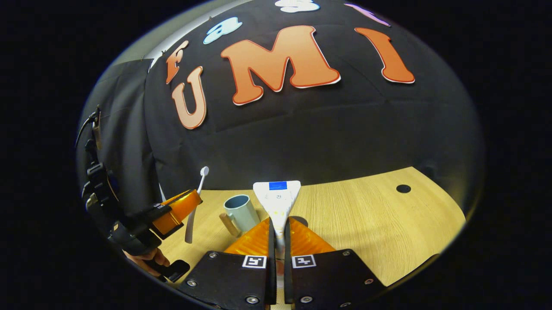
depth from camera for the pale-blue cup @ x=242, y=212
30.8 centimeters
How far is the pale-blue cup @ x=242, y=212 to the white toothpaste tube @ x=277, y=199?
21.3 centimeters
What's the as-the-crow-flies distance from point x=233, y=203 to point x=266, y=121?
30.7 centimeters
